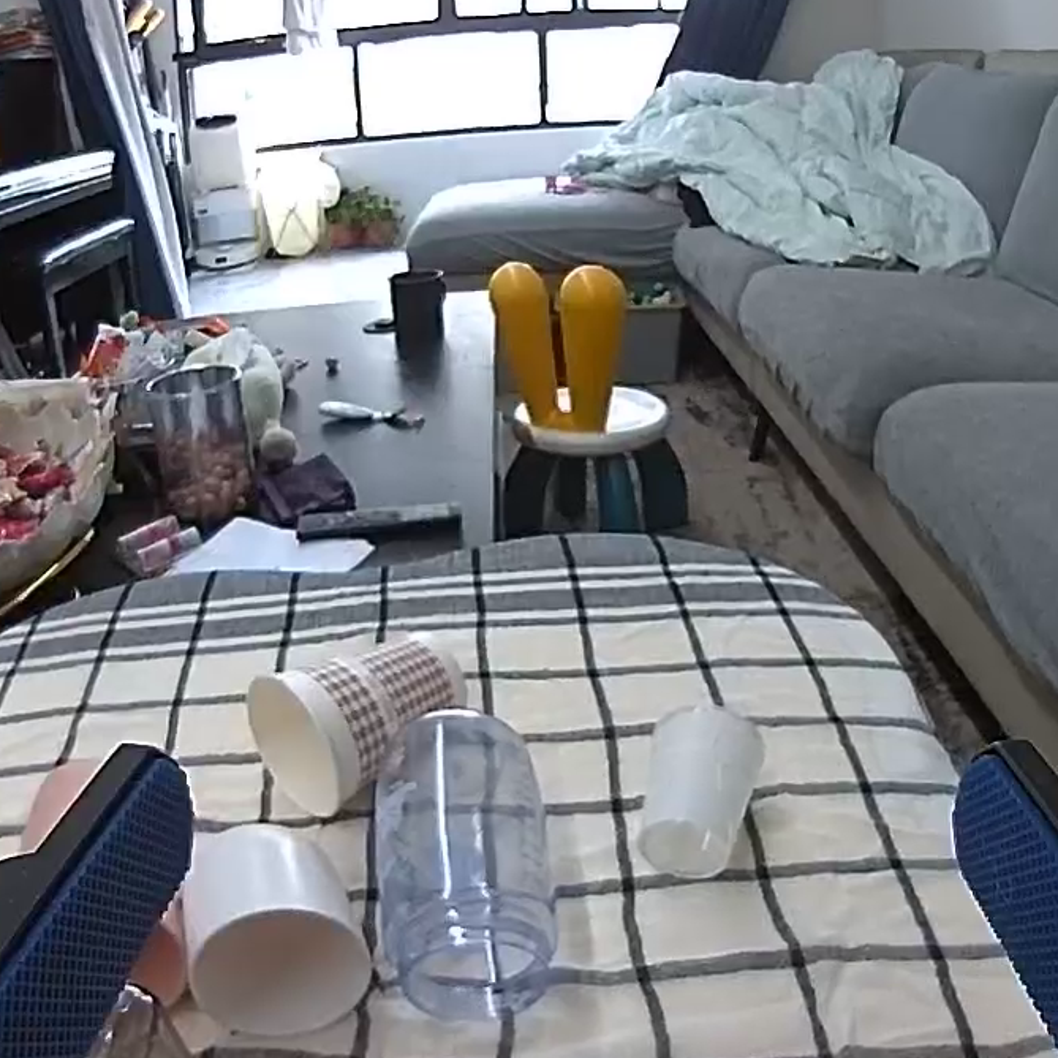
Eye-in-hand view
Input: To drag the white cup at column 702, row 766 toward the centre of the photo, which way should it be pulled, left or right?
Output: left
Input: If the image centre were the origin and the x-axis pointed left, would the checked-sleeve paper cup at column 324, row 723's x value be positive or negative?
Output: positive
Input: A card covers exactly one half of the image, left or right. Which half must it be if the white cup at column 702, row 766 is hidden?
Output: right
